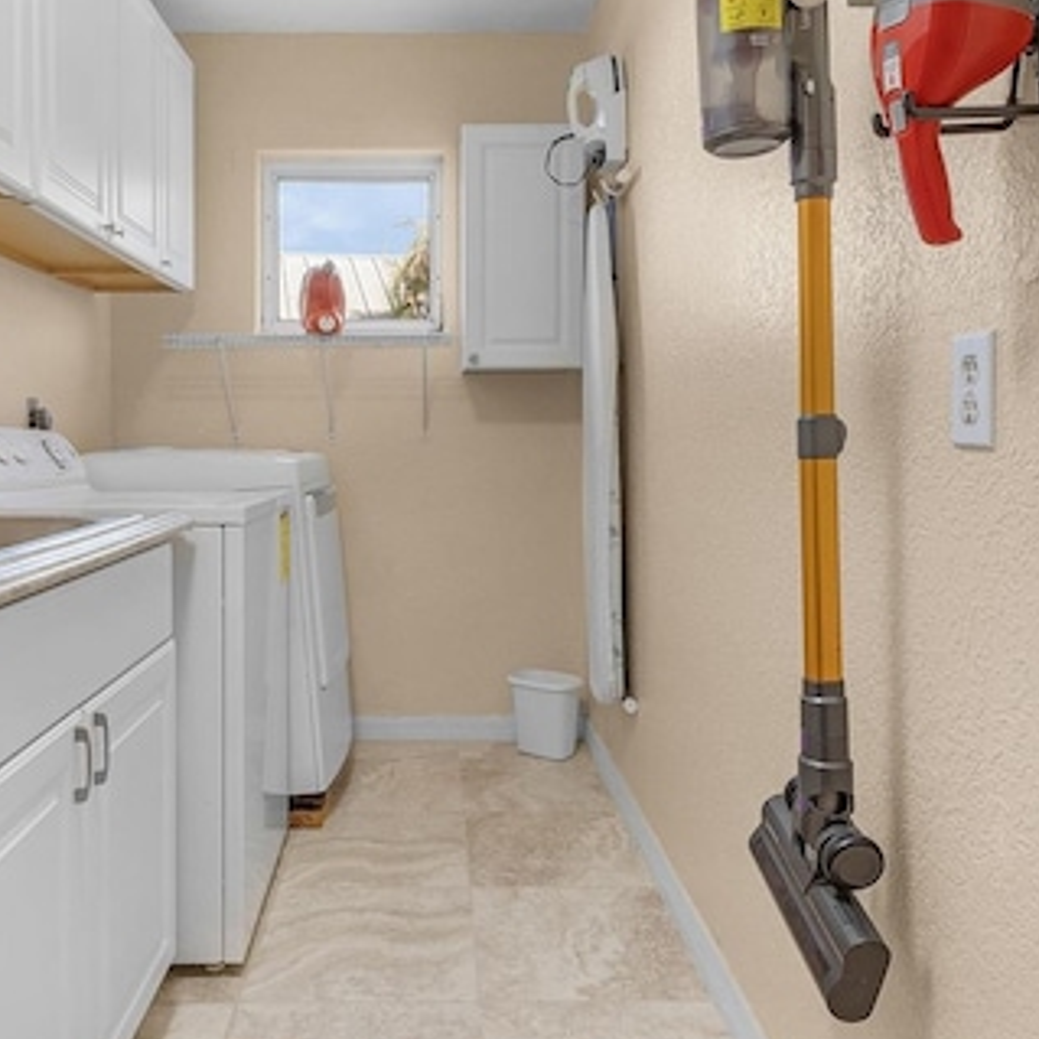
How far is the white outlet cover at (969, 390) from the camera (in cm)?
99.2
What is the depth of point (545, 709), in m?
3.37
